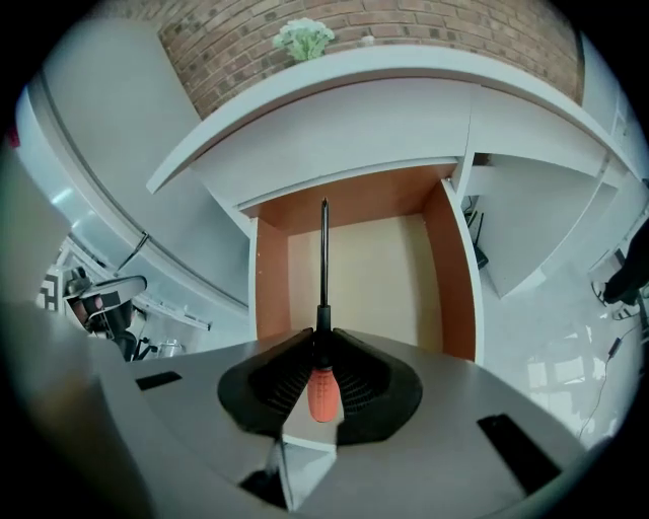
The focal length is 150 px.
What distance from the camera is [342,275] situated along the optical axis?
0.268 meters

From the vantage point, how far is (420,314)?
0.220 m

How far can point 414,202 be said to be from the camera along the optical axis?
21.7 cm

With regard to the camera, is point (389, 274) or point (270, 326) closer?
point (270, 326)

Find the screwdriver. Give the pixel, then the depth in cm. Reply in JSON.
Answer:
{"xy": [325, 252], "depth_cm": 11.1}

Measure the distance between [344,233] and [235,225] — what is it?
53.1 centimetres

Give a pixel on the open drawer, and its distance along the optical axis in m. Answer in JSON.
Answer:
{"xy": [452, 274], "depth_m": 0.171}

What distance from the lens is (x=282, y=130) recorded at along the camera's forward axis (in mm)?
111

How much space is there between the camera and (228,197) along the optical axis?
17.6 centimetres

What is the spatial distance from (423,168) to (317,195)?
0.432 feet

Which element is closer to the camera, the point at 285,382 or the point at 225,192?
the point at 285,382

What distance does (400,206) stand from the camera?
0.754ft

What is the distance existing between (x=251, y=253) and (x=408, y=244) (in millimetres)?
257

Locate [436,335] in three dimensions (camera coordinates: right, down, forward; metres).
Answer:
(0.185, 0.131, 0.204)

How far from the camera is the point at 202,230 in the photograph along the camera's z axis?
0.432m

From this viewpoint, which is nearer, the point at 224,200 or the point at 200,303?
the point at 224,200

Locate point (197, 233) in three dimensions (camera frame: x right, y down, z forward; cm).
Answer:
(-41.4, -7.4, 41.1)

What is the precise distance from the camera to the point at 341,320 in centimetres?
25.2

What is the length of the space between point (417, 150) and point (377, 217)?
146 millimetres
